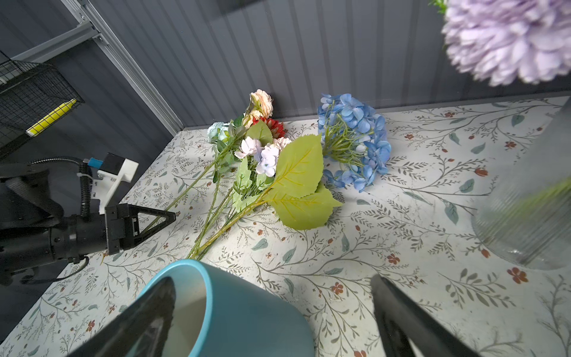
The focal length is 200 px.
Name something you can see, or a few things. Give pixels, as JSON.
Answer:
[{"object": "glass vase", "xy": [525, 222]}]

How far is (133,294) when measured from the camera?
41.1cm

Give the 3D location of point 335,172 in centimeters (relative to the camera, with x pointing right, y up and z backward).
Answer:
(12.7, 0.4, -42.4)

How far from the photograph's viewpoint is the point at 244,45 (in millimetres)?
522

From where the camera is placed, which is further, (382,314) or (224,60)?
(224,60)

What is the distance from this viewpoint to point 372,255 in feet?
0.992

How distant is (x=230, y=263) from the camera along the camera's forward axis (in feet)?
1.239

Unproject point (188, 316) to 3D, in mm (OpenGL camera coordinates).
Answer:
(-76, -118, -177)

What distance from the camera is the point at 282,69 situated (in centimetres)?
53.7

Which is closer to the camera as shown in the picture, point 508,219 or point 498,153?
point 508,219

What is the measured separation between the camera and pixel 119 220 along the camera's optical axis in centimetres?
30.6

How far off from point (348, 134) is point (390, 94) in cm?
23.3

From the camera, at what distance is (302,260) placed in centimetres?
33.5

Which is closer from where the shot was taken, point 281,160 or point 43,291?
point 281,160

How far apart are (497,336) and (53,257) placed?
22.28 inches

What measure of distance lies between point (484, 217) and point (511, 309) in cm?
9.6

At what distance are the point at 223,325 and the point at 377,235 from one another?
0.275m

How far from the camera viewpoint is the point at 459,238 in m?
0.278
